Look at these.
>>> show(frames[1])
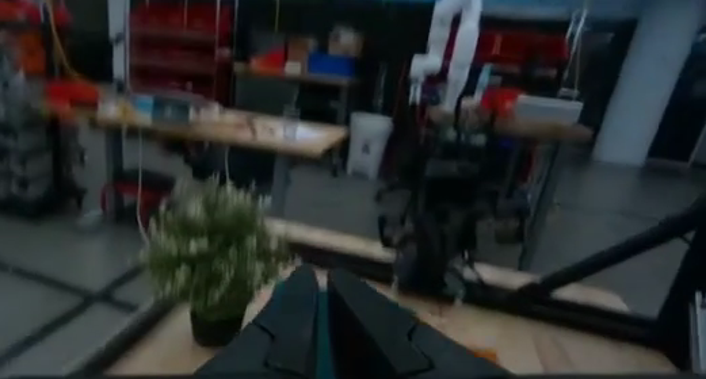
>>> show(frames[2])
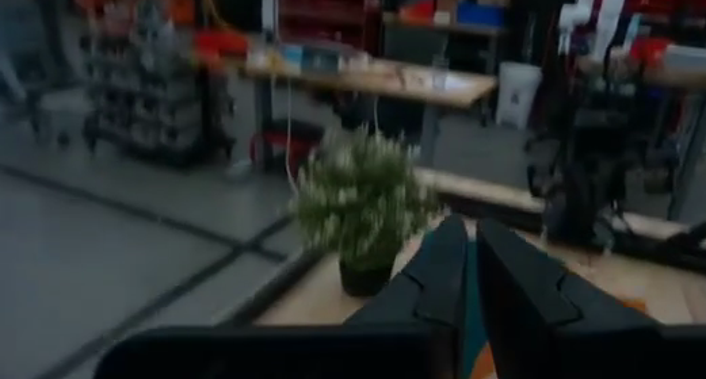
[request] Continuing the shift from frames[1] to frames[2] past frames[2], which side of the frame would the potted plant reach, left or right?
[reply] right
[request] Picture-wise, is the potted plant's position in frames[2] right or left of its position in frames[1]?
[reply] right
